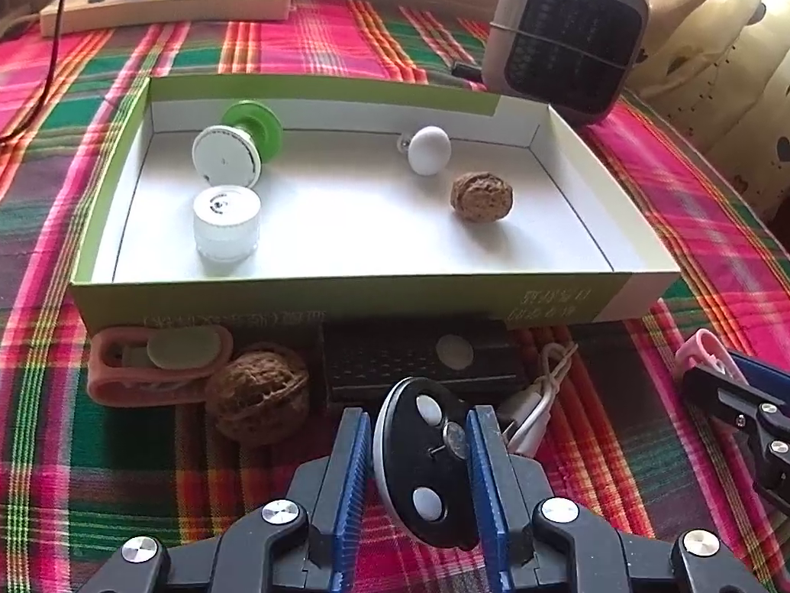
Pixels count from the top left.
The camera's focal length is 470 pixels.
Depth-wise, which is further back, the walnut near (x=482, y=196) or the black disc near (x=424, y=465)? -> The walnut
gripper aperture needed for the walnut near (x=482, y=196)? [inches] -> Roughly 1.2 in
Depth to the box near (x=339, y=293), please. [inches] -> Roughly 5.5 in
